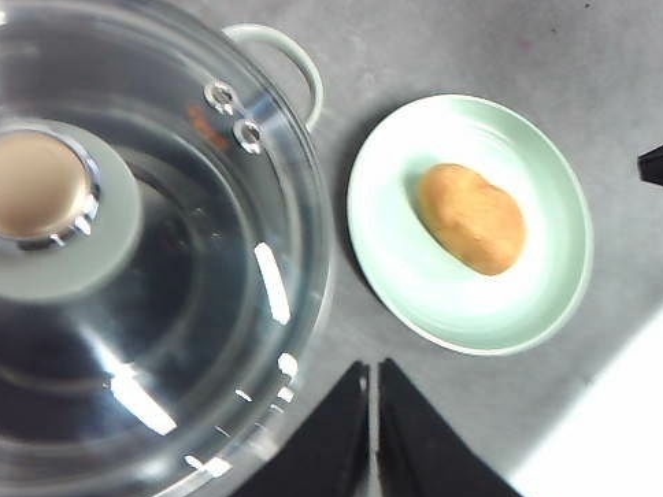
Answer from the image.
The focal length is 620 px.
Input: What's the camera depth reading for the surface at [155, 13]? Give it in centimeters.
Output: About 31.1 cm
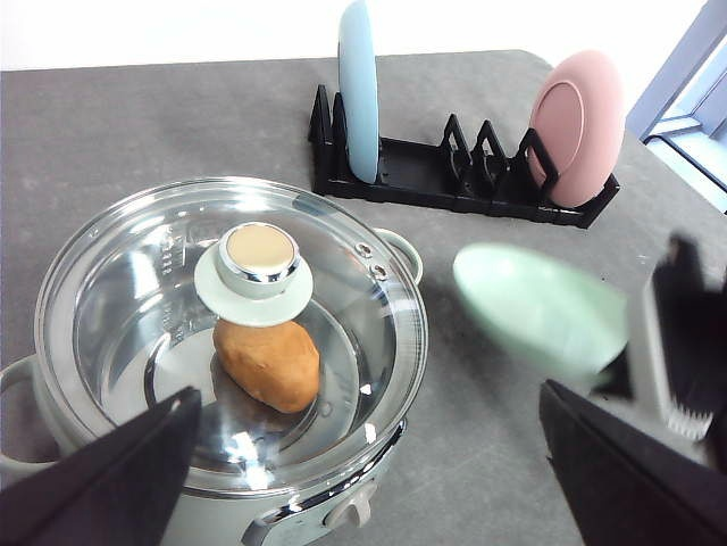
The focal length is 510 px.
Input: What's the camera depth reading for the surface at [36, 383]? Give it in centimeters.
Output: About 28.8 cm
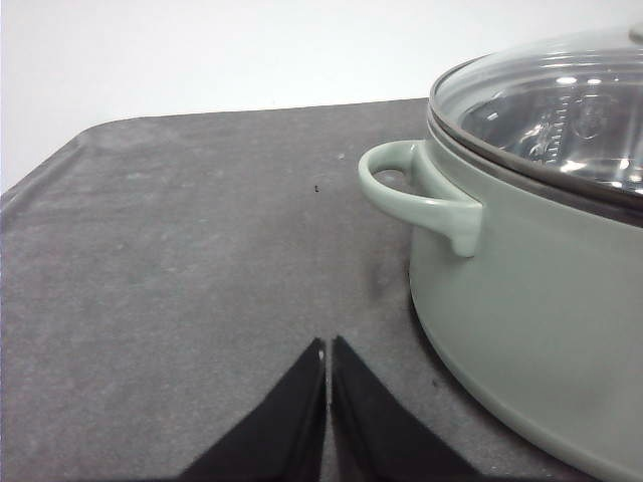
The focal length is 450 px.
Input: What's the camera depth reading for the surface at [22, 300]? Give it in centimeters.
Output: About 34.8 cm
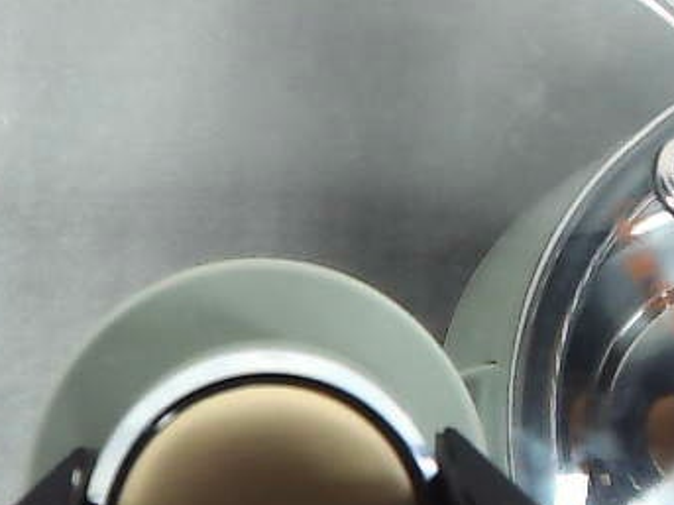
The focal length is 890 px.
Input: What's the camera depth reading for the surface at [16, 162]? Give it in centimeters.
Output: About 42.2 cm
